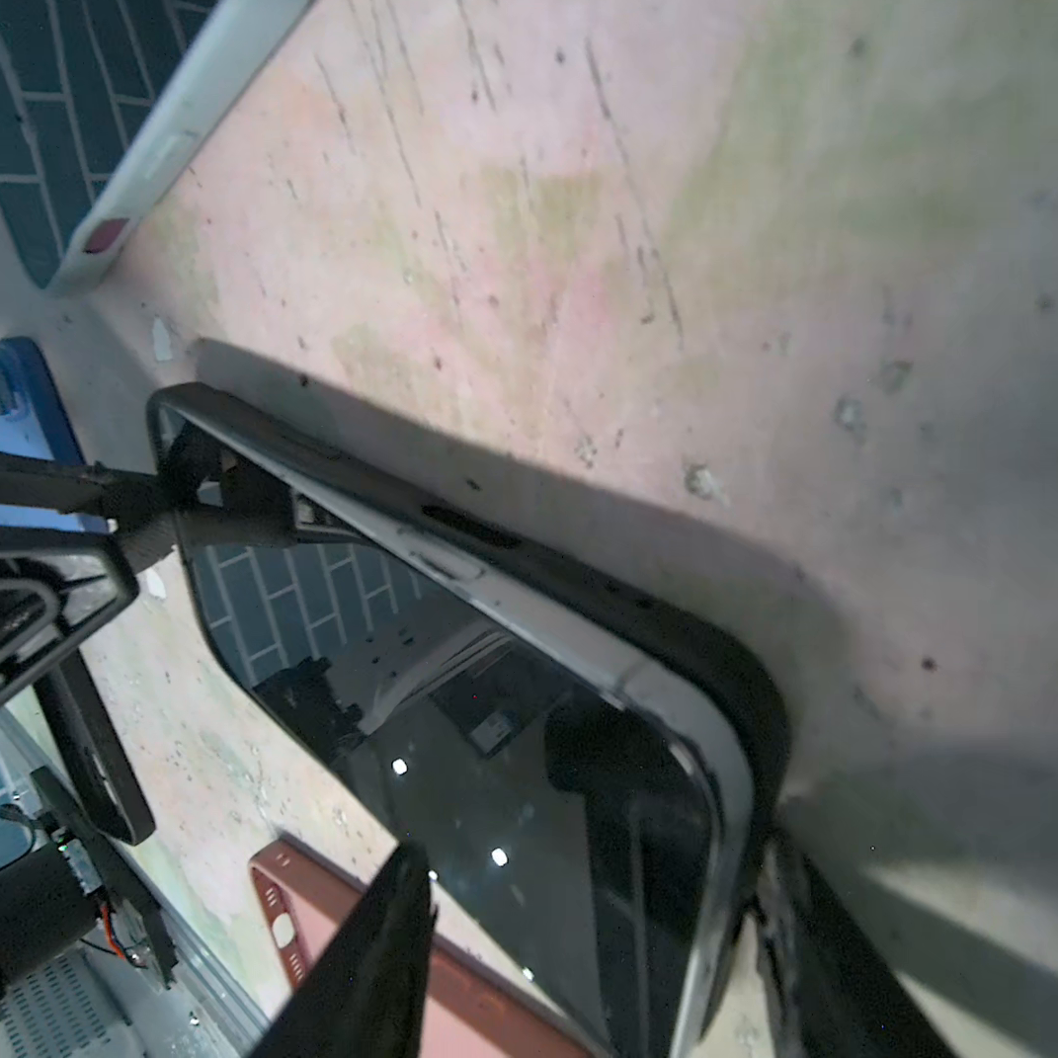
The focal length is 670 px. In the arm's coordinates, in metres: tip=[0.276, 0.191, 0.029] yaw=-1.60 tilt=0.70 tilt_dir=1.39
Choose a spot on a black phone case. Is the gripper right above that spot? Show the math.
Black phone case: at (747, 684)
Spot straight below the gripper: (601, 847)
Gap right in the image ≈ 0.017 m
Gap up in the image ≈ 0.032 m
Image right, in the arm's axes = (cos(yaw), sin(yaw)) = (cos(-1.60), sin(-1.60)) = (-0.029, -1.000)
Image up, in the arm's axes = (-sin(yaw), cos(yaw)) = (1.000, -0.029)
Move = gap right * image right + gap up * image up = 0.017 * (-0.029, -1.000) + 0.032 * (1.000, -0.029) = (0.032, -0.018) m
Target = tip + move = (0.276, 0.191) + (0.032, -0.018) = (0.308, 0.173) m
Length of the move = sqrt(0.032^2 + (-0.018)^2) = 0.037 m
Lined up (within 0.02 m)? 0.037 >= 0.02, so no
